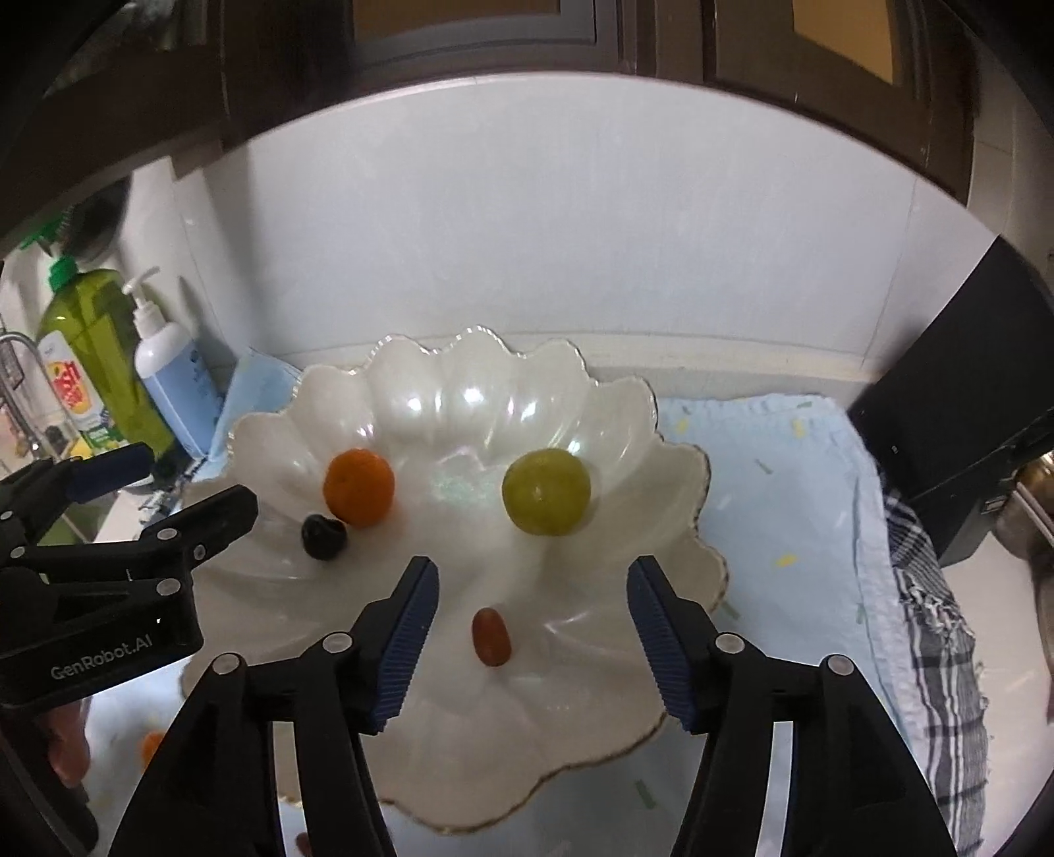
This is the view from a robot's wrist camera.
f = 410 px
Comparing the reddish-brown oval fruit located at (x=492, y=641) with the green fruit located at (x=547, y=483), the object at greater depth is the green fruit.
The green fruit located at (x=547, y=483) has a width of 4.7 cm.
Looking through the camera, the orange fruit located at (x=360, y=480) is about 21.9 cm away.
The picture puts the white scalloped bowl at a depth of 13.7 cm.
